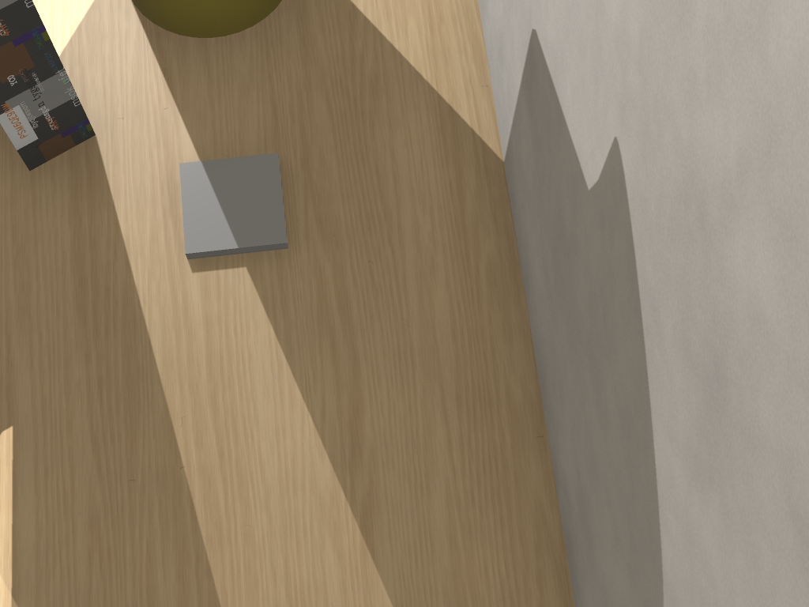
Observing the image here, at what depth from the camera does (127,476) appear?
50.6 cm

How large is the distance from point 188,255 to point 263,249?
35 millimetres

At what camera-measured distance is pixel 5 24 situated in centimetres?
46.4

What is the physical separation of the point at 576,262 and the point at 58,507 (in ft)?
0.817

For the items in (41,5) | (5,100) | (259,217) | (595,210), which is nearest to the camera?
(595,210)

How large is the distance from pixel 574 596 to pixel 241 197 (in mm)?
236

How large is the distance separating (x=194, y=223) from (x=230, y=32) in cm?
10.9

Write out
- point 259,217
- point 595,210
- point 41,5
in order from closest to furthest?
point 595,210, point 259,217, point 41,5

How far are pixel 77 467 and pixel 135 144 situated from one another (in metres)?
0.160

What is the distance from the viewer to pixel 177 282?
1.766ft

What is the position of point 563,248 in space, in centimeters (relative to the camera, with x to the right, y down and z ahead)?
(6.0, -2.1, 43.8)

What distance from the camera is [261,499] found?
503 millimetres

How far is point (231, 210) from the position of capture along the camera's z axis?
0.544 metres

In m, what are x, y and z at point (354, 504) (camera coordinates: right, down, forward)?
(-0.022, 0.087, 0.503)

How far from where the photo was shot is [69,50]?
58.1 centimetres

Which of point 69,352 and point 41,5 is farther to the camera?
point 41,5

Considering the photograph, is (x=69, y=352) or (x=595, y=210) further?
(x=69, y=352)

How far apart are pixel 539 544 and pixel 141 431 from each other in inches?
7.13

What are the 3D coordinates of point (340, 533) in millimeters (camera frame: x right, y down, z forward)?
(-28, 99, 499)

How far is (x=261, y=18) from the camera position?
0.588 m

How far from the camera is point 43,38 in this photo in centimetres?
48.4

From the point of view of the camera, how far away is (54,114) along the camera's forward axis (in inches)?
20.90

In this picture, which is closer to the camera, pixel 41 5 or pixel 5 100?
pixel 5 100
